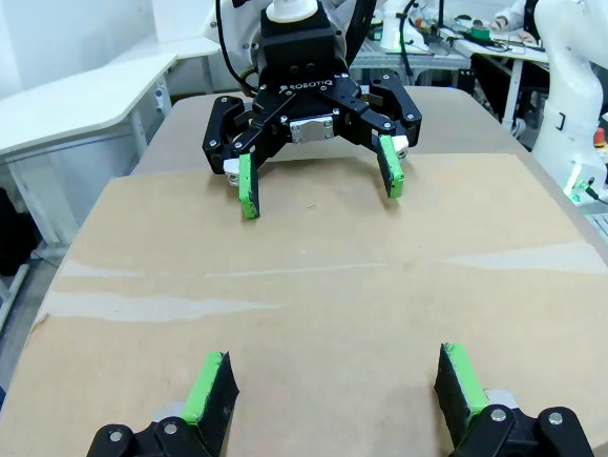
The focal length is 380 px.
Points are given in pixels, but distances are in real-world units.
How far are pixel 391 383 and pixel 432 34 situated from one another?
2.084 metres

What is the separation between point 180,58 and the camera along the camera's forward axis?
136.7 centimetres

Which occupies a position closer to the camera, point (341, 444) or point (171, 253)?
point (341, 444)

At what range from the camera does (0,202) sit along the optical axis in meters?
1.415

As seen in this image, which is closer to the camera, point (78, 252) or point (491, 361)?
point (491, 361)

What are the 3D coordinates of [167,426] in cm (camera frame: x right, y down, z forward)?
(-3.7, 5.3, 8.9)

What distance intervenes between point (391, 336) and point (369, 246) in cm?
6.0

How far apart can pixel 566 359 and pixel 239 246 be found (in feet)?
0.588

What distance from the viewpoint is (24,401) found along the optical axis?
0.129m

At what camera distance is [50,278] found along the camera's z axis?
1586mm

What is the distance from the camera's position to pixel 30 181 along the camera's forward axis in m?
1.354

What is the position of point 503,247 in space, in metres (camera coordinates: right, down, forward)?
(0.115, 0.010, 0.199)

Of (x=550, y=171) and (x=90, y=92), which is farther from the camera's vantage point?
(x=90, y=92)

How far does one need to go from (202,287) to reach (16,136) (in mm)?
834

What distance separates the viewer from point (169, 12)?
1520 millimetres

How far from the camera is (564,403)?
4.73 inches

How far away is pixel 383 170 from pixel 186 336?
0.155 m

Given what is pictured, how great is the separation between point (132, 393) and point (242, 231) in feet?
0.378

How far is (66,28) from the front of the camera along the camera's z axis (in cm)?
136.8

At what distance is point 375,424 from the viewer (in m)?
0.128

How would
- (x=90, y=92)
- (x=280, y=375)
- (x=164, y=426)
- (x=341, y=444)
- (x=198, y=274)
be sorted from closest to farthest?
(x=164, y=426) < (x=341, y=444) < (x=280, y=375) < (x=198, y=274) < (x=90, y=92)

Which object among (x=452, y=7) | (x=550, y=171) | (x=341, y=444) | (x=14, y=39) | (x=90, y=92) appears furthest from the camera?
(x=452, y=7)

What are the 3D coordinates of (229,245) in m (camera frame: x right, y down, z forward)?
(-0.042, 0.009, 0.214)
